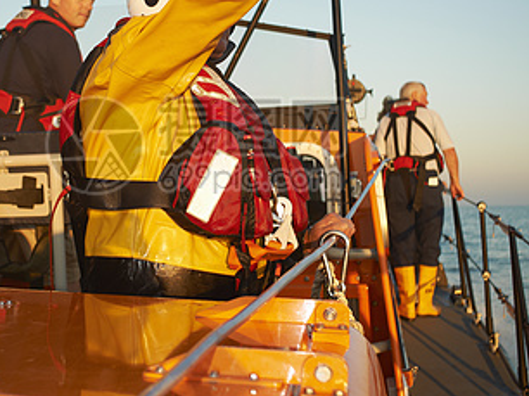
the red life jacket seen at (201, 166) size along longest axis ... 0.6 m.
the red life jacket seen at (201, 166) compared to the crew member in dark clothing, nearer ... The red life jacket.
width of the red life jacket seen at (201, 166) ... 0.4 m.
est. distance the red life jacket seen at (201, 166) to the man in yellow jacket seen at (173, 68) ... 0.2 m.
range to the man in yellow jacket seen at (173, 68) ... 1.7 m.
